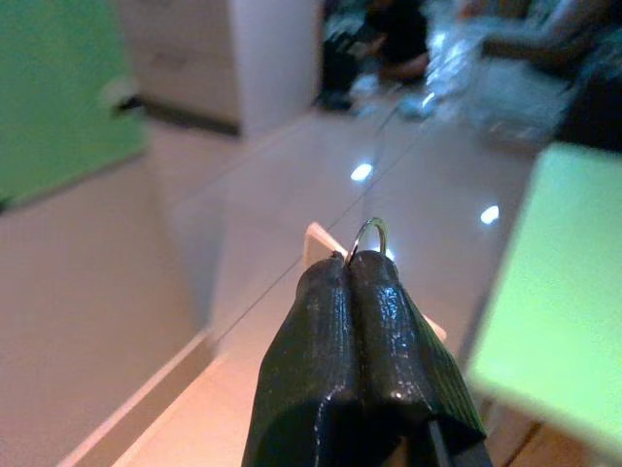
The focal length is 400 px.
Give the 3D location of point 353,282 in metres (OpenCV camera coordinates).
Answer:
(0.008, 0.010, 0.079)

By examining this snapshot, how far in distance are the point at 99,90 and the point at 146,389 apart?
0.560 meters

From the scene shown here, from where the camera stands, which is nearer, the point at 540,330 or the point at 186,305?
the point at 540,330

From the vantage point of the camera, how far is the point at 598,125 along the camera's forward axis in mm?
908

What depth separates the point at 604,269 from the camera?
1.216 ft

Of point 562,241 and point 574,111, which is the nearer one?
point 562,241

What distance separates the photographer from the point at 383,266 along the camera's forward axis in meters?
0.081

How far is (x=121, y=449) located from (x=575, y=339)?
80.1cm

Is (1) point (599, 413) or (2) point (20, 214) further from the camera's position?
(2) point (20, 214)

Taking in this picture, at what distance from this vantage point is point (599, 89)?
883 mm

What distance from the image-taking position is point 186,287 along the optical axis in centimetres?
76.8

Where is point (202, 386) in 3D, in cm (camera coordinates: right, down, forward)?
(-23.7, 32.9, 84.4)

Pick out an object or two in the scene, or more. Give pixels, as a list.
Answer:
- small metal key ring (369,233)

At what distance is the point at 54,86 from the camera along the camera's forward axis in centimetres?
43.9

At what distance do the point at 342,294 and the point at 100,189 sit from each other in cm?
54.9

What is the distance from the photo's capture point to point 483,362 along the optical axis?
0.290 meters

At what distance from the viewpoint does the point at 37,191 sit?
465mm

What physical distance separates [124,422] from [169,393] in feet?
0.319
